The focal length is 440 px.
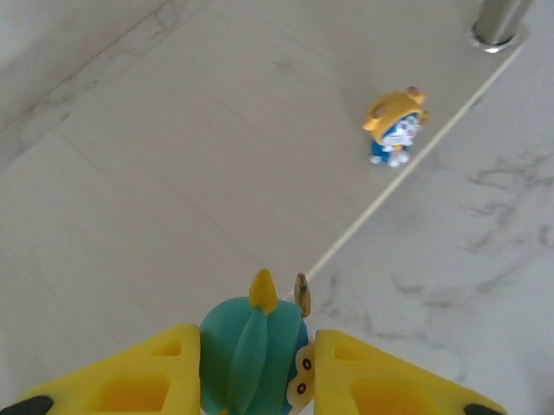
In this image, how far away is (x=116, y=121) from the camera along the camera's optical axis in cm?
29.5

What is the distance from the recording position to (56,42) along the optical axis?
1.220 ft

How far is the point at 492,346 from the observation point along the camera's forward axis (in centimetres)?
28.0

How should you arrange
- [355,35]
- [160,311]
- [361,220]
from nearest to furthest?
[160,311], [361,220], [355,35]

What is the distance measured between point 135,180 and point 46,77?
190 millimetres

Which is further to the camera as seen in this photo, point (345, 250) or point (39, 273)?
point (345, 250)

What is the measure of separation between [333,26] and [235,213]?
15.9cm

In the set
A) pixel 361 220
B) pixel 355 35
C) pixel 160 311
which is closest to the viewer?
pixel 160 311

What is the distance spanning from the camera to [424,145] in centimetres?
27.0

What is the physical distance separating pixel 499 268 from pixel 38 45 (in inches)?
15.73

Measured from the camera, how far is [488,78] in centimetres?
28.8

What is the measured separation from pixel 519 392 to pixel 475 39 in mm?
227

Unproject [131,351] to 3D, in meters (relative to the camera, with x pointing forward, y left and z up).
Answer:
(0.077, 0.026, -0.026)

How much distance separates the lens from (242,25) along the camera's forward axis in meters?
0.324

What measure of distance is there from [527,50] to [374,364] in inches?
15.44

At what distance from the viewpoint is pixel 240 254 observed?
0.814 feet

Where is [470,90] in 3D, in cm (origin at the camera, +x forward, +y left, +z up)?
(28.5, -12.3, 7.4)

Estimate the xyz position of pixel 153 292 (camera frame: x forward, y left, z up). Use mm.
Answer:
(241, 70, -48)

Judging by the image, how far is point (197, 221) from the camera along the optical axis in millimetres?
258

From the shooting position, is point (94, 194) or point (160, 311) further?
point (94, 194)

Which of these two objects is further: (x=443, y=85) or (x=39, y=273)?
(x=443, y=85)

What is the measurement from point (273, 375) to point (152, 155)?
22.4 cm

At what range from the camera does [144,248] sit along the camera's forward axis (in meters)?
0.253
